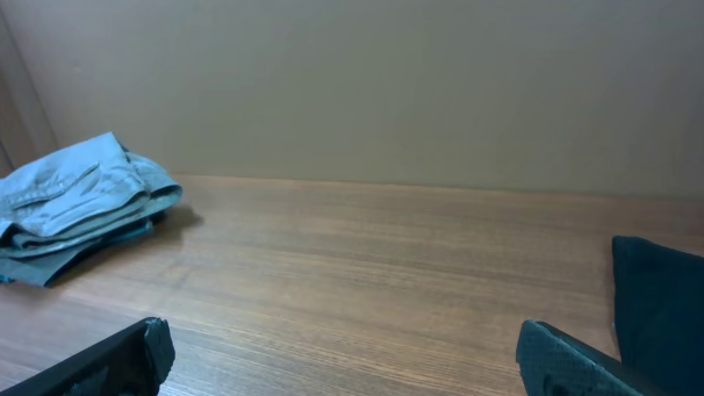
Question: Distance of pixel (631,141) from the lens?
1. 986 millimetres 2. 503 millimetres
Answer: 2. 503 millimetres

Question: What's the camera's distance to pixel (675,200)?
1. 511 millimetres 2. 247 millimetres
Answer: 1. 511 millimetres

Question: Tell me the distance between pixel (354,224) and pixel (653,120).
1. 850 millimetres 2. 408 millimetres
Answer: 2. 408 millimetres

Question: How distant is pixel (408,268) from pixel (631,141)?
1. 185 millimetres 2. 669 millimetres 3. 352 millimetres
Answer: 3. 352 millimetres

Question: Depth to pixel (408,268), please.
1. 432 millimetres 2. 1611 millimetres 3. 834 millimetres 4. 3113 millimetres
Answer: 1. 432 millimetres

